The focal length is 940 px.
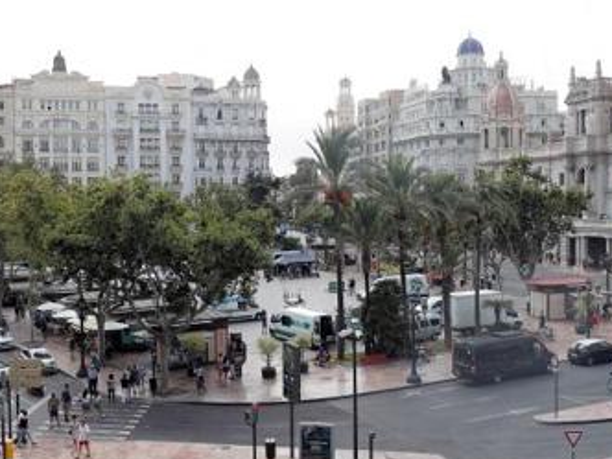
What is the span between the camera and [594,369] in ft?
160

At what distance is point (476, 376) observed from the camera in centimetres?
4526

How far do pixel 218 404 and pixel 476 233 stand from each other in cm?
2272

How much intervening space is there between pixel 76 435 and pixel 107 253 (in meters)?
11.0

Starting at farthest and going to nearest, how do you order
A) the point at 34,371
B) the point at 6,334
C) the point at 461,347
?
1. the point at 6,334
2. the point at 461,347
3. the point at 34,371

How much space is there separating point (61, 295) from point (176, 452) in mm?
43955

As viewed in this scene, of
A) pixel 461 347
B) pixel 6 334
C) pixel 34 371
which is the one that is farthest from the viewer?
pixel 6 334

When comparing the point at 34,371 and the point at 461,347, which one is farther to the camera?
the point at 461,347

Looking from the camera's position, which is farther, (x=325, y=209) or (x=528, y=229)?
(x=528, y=229)

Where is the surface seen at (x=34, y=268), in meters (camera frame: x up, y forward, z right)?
(-2.50, 60.07, -17.52)

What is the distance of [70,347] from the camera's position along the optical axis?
55223 millimetres

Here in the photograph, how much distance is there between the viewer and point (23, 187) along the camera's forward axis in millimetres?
63831

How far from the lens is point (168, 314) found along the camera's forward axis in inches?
1757

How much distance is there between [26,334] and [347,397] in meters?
28.7

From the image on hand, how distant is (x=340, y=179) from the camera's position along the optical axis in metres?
50.1

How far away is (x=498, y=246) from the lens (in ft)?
222

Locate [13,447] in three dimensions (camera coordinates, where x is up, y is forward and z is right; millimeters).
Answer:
(-7885, 33830, -10588)

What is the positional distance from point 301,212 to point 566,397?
875 inches

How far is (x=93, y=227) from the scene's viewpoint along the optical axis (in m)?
43.4

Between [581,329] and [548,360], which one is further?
[581,329]

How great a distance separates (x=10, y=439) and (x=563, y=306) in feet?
136

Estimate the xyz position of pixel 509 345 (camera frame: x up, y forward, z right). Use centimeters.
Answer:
(-561, 4613, 982)

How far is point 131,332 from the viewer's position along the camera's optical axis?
55.5 m
